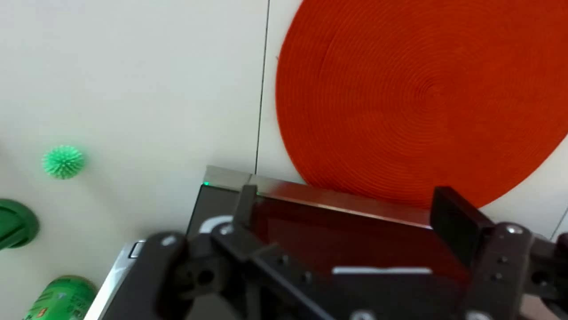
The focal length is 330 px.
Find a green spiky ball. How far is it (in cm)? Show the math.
Position in the image: (64, 160)
Endpoints: (63, 145), (63, 178)
Size in the image = 178 − 145 = 33 px
Physical size ≈ 3.9 cm
Depth = focal length × physical size ÷ size in the image = 330 × 3.9 ÷ 33 = 39.0 cm
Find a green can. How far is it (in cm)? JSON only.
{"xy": [64, 301], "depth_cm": 42.4}
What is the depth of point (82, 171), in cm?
39.3
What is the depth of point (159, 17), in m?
0.328
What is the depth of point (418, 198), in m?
0.434
